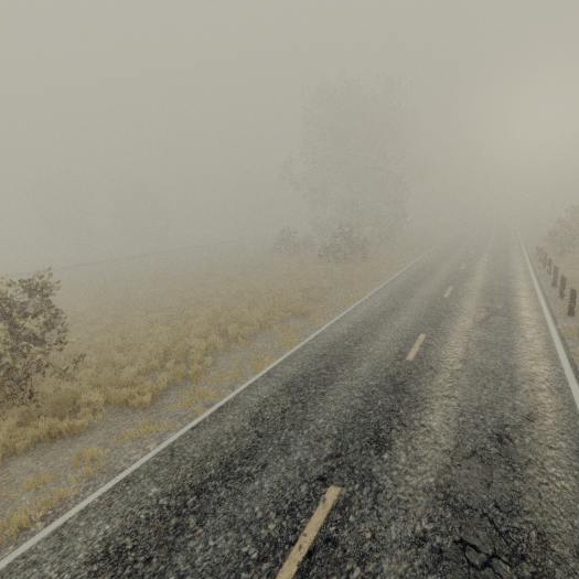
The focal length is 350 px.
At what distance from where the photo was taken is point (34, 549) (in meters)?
4.80

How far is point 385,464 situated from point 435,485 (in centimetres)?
81

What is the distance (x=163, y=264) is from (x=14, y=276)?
14.2 metres

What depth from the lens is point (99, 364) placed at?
37.2ft

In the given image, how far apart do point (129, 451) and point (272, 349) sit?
5819 millimetres

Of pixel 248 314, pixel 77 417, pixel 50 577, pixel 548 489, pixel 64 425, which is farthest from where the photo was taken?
pixel 248 314

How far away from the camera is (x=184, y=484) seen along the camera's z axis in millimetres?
5730

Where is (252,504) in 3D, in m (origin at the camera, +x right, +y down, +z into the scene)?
(-0.56, 3.24, 5.15)

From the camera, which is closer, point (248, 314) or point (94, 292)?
point (248, 314)

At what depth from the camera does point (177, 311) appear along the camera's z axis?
1757cm

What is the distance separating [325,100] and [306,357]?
31.7 meters

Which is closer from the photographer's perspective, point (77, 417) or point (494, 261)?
point (77, 417)

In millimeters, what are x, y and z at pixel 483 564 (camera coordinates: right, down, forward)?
(2309, 3272, 4028)

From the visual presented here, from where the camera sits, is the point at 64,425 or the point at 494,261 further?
the point at 494,261

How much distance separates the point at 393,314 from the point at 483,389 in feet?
20.3

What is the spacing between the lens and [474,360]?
30.8ft

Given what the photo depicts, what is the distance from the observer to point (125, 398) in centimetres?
896

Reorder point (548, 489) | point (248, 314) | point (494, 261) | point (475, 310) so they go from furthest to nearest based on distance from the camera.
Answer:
point (494, 261) > point (248, 314) > point (475, 310) > point (548, 489)
